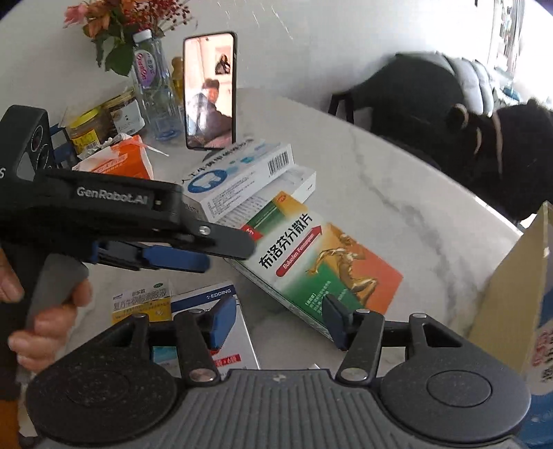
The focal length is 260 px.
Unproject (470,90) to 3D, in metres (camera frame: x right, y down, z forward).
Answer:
(1.296, -1.017, 1.174)

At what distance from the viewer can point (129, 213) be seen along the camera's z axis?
9.4 cm

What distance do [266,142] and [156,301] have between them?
21.1cm

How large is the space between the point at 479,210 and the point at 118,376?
16.55 inches

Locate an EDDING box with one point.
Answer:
(214, 301)

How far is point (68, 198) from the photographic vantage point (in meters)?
0.080

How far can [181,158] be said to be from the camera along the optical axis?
39.7 centimetres

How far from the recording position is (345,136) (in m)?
0.416

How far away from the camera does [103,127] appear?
1.349 feet

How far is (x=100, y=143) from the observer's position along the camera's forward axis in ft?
1.376

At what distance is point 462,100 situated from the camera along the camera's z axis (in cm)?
65.0

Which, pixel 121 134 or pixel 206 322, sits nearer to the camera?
pixel 206 322

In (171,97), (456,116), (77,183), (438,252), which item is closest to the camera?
(77,183)

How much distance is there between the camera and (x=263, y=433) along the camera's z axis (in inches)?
1.56

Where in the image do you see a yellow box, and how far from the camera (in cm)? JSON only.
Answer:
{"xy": [143, 307], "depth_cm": 20.6}

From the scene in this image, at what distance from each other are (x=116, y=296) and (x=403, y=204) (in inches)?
13.63

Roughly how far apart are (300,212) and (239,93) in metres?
0.520

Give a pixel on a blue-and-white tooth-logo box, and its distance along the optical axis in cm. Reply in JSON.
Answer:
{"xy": [238, 173], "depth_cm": 24.8}

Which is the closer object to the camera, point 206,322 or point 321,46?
point 206,322

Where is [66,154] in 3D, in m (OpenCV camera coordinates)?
(-0.454, -0.182, 0.388)

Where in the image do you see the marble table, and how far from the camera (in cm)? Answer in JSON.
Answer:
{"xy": [397, 193], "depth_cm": 31.9}

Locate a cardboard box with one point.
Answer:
(512, 301)
